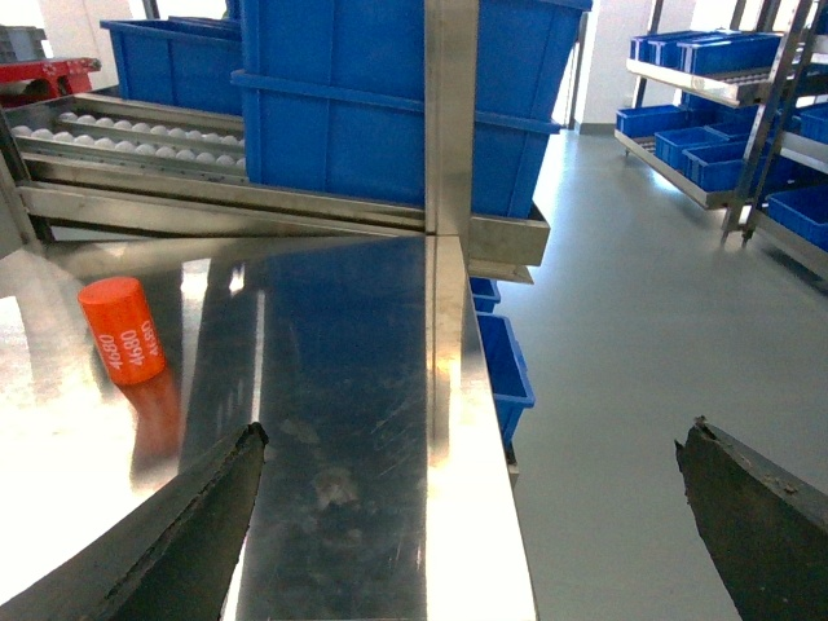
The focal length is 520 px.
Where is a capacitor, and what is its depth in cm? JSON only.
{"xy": [122, 330], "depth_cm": 42.5}
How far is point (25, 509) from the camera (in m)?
0.34
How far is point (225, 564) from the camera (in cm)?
8.9
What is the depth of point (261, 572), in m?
0.30
